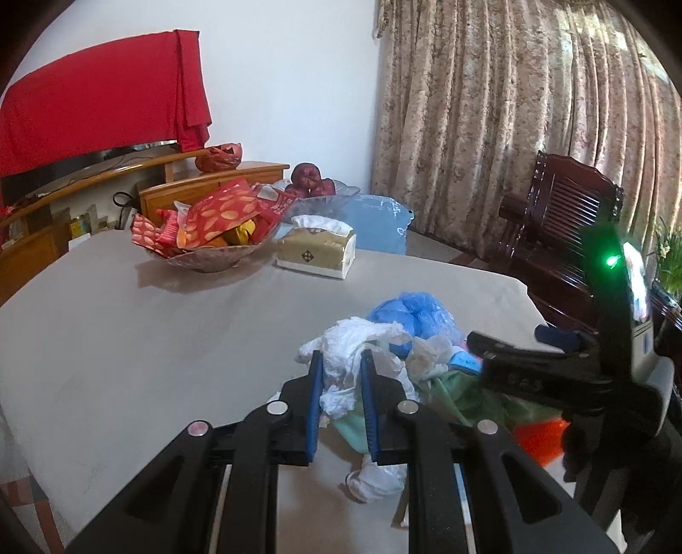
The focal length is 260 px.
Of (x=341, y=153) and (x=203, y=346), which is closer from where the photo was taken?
(x=203, y=346)

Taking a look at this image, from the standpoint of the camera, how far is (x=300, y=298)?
371mm

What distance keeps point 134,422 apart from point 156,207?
42.79 inches

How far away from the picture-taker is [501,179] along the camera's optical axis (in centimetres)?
155.3

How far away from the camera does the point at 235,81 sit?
3.816 ft

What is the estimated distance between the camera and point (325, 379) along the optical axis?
11.3 cm

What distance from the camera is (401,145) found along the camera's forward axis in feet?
6.577

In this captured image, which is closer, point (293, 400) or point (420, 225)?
point (293, 400)

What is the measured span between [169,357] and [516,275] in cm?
132.9

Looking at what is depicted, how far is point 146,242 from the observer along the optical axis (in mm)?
321

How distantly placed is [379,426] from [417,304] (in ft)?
0.774

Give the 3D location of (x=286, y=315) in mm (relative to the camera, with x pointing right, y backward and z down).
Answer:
(-72, -335, 34)

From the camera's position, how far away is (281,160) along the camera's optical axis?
1.742 meters

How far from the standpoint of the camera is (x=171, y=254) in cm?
33.1

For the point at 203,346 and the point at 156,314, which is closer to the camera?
the point at 203,346

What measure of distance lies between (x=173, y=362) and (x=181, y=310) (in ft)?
0.338

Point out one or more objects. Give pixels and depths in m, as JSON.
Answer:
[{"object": "crumpled white tissue wad", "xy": [341, 367], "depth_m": 0.113}, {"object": "grey table", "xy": [149, 333], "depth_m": 0.274}]

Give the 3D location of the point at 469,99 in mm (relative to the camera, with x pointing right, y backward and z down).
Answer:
(991, -1445, -1486)
